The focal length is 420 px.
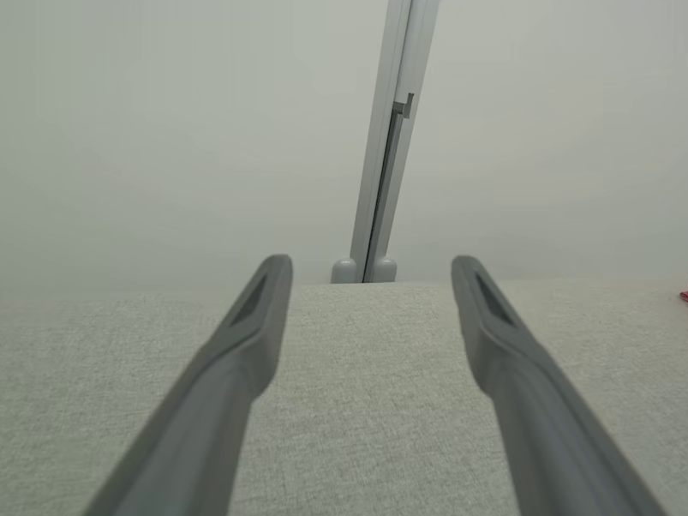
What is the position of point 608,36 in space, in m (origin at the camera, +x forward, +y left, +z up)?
(0.586, -0.403, 0.339)

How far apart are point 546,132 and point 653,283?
308mm

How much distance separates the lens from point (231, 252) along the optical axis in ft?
2.076

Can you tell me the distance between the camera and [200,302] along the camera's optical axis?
1.086 ft

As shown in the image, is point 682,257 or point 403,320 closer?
point 403,320

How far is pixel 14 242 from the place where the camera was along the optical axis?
0.566 m

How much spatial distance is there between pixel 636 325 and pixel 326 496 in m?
0.311

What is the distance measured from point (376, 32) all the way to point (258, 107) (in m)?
0.181

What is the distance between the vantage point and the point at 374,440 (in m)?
0.219

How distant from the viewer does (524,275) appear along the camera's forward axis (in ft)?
2.552

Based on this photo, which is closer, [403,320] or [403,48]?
[403,320]

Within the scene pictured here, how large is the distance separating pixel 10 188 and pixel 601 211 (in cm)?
91.2

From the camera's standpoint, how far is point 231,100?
1.754 ft

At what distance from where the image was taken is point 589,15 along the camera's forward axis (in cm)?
56.6

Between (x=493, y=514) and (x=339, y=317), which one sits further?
(x=339, y=317)

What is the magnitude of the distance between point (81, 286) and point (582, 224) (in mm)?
825

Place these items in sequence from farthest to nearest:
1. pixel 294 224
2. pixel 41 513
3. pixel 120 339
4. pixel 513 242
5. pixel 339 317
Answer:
pixel 513 242
pixel 294 224
pixel 339 317
pixel 120 339
pixel 41 513

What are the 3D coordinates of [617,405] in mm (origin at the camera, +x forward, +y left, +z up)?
(255, -173, -94)

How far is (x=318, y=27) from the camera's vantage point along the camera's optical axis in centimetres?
51.2

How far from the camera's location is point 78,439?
0.685ft

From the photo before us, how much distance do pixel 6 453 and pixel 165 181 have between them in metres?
0.421

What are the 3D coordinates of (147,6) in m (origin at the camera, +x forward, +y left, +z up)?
(0.471, 0.219, 0.282)

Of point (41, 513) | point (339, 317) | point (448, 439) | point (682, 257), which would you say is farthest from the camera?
point (682, 257)
